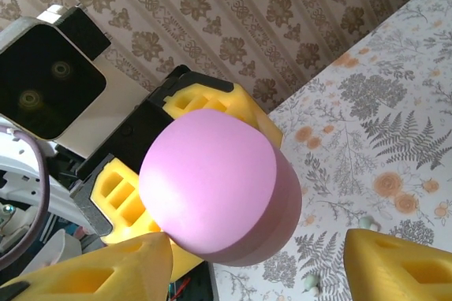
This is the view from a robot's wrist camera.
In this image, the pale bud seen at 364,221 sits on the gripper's right.
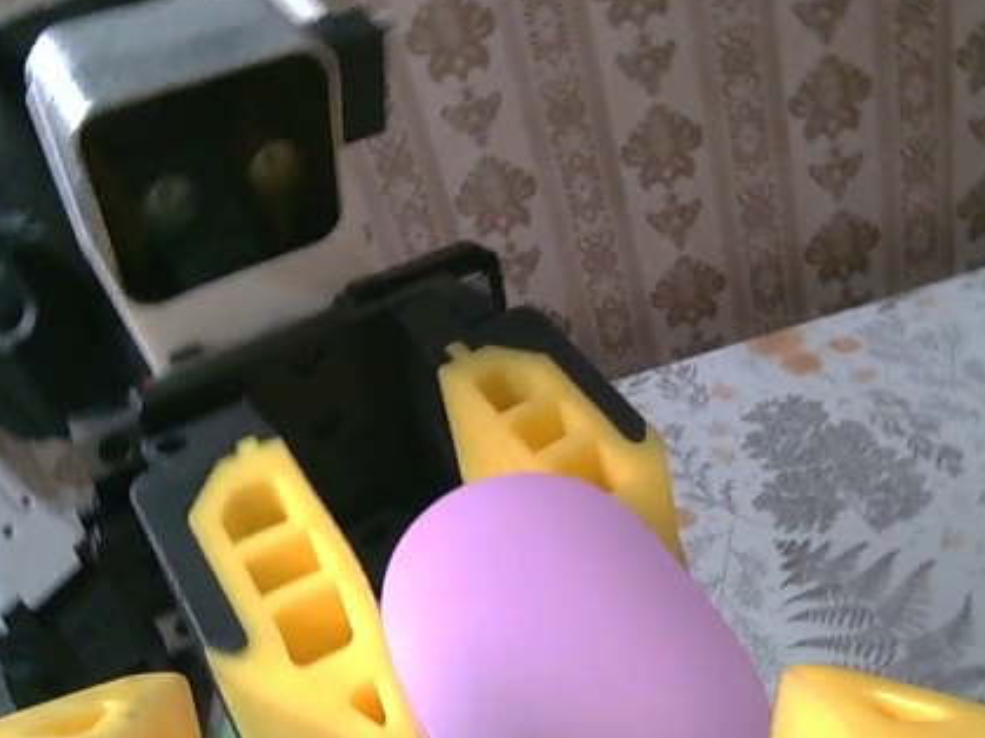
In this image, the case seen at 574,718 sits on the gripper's right.
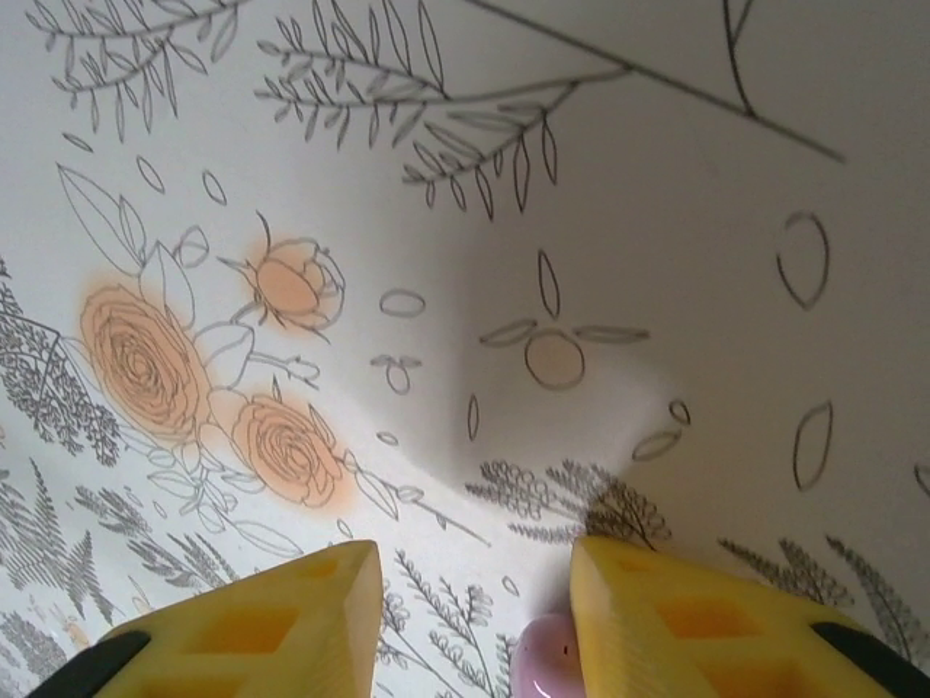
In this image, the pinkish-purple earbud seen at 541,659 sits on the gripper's right.
